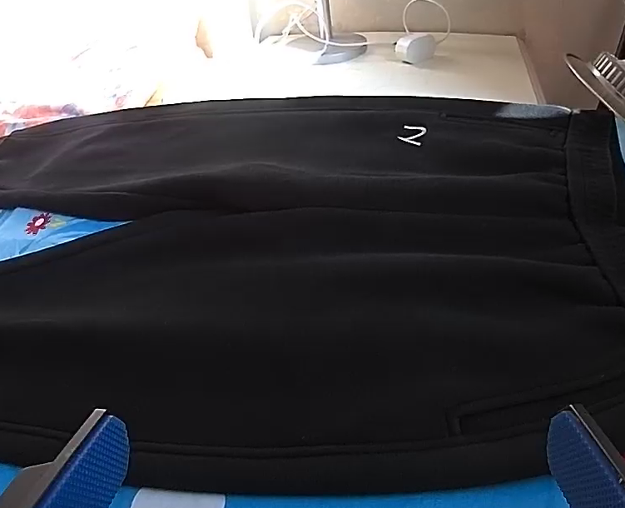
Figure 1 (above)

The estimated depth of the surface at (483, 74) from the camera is 71 cm.
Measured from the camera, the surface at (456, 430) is 26 cm away.
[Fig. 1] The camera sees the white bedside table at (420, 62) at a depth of 76 cm.
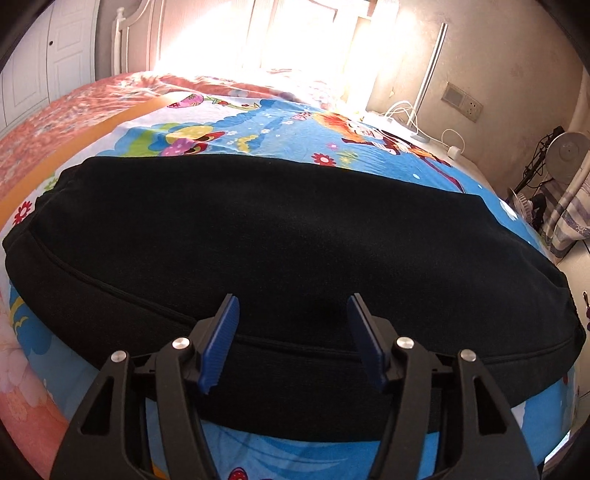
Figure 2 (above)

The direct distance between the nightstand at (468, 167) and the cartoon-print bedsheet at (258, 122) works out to 70 cm.
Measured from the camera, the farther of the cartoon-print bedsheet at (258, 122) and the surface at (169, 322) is the cartoon-print bedsheet at (258, 122).
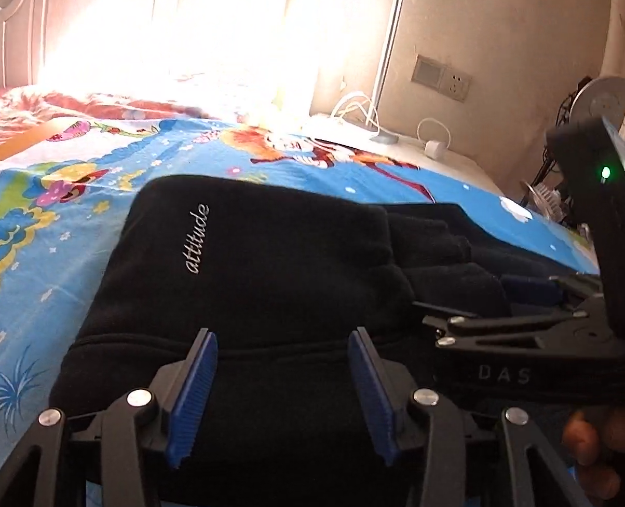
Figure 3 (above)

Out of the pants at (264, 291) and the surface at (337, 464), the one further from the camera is the pants at (264, 291).
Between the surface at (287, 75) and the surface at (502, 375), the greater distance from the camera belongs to the surface at (287, 75).
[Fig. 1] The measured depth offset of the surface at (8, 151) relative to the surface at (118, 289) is 29 cm.
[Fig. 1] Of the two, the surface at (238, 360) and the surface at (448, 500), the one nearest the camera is the surface at (448, 500).
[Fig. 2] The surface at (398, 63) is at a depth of 56 cm.
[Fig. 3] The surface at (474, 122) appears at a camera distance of 81 cm.
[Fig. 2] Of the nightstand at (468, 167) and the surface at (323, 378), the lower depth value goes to the surface at (323, 378).
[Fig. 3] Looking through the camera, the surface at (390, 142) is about 73 cm away.
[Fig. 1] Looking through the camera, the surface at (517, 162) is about 43 cm away.
